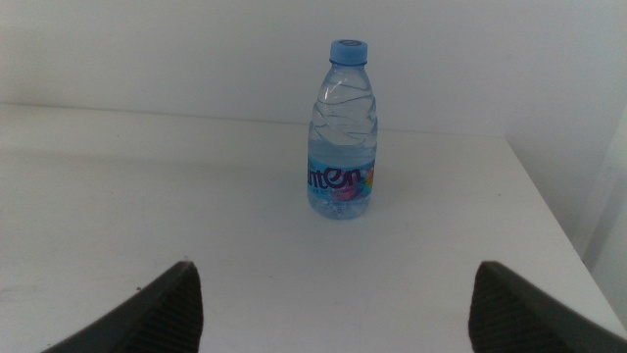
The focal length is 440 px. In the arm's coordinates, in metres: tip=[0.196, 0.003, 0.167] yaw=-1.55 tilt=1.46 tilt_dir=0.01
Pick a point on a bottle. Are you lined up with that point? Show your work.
Bottle: pixel (343, 126)
Where the gripper would land if lowered vertically: below the picture
Offset right in the picture ≈ 0.023 m
Offset up in the picture ≈ 0.280 m
Picture right, in the arm's axes = (cos(yaw), sin(yaw)) = (cos(-1.55), sin(-1.55)) = (0.021, -1.000)
Picture up, in the arm's axes = (-sin(yaw), cos(yaw)) = (1.000, 0.021)
Move = offset right × picture right + offset up × picture up = 0.023 × (0.021, -1.000) + 0.280 × (1.000, 0.021) = (0.280, -0.017) m
Goal = tip + move = (0.196, 0.003) + (0.280, -0.017) = (0.476, -0.014) m
Distance to move = √(0.280² + (-0.017)²) = 0.281 m
Lined up (within 0.02 m)? 0.281 ≥ 0.02, so no
